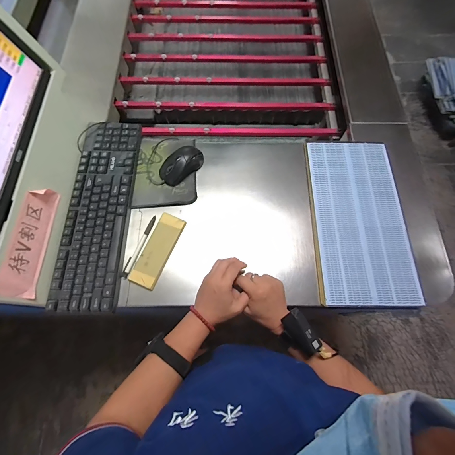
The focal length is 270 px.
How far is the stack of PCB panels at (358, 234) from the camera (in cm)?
56.7
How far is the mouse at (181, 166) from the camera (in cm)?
59.9
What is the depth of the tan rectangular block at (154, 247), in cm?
53.4
